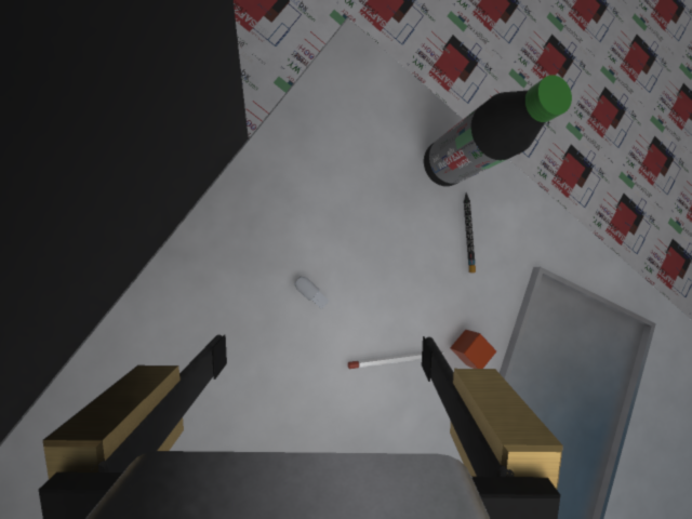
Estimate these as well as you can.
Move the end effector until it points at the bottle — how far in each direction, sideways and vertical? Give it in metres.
0.136 to the right, then 0.127 up
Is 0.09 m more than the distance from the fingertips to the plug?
no
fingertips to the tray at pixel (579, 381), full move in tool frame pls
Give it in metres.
0.305 to the right, then 0.157 down, then 0.254 forward
